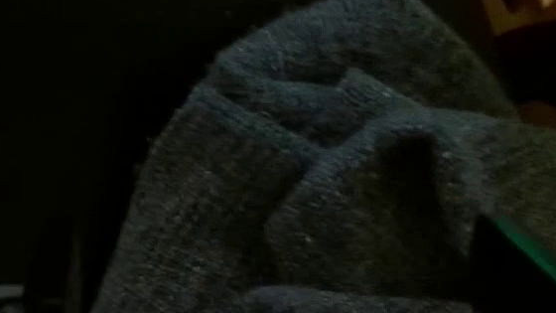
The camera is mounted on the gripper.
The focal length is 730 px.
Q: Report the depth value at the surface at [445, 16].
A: 41.7 centimetres.
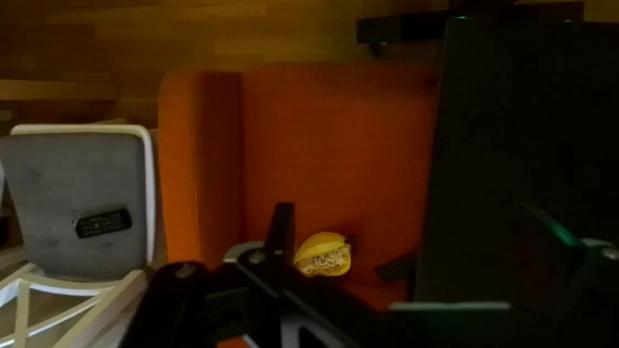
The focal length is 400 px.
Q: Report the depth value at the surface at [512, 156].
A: 45.5 centimetres.
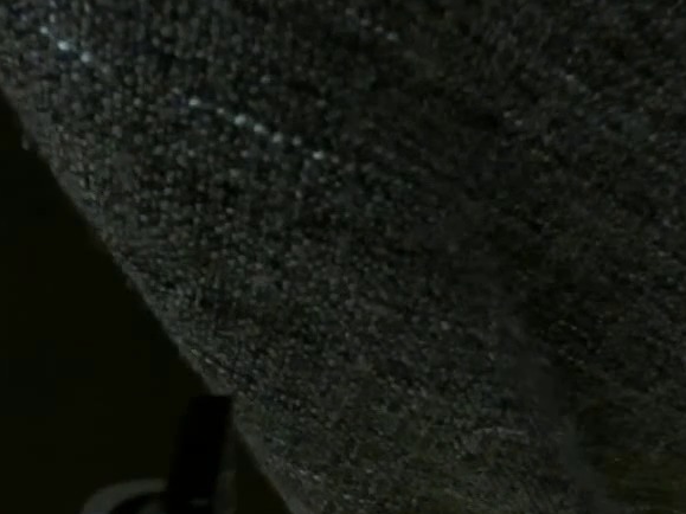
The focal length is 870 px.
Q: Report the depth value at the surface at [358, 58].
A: 20.7 centimetres.
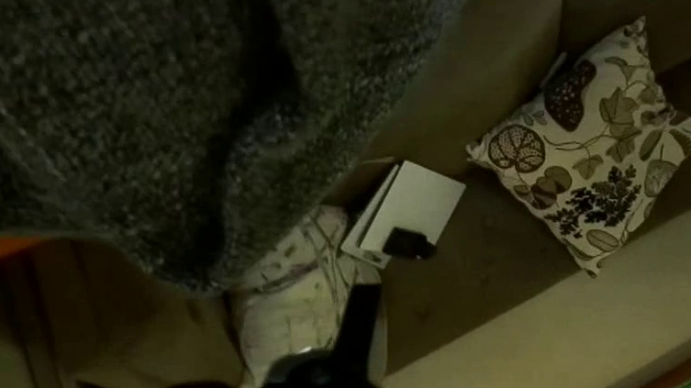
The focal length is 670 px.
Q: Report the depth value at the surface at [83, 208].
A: 18.2 centimetres.
